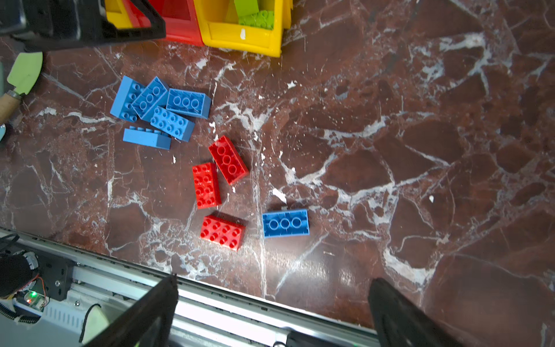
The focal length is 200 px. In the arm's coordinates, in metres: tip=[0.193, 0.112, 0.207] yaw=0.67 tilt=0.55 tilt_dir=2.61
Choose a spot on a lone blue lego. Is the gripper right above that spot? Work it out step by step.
Lone blue lego: at (285, 223)
Spot straight below the gripper: (296, 219)
Gap right in the picture ≈ -0.016 m
Gap up in the picture ≈ -0.005 m
Picture right, in the arm's axes = (cos(yaw), sin(yaw)) = (cos(0.67), sin(0.67)) = (0.784, 0.621)
Picture up, in the arm's axes = (-sin(yaw), cos(yaw)) = (-0.621, 0.784)
Move = gap right * picture right + gap up * picture up = -0.016 * (0.784, 0.621) + (-0.005) * (-0.621, 0.784) = (-0.009, -0.014) m
Target = tip + move = (0.193, 0.112) + (-0.009, -0.014) = (0.184, 0.098) m
Distance to move = sqrt((-0.009)^2 + (-0.014)^2) = 0.017 m
Lined up (within 0.02 m)? 0.017 < 0.02, so yes
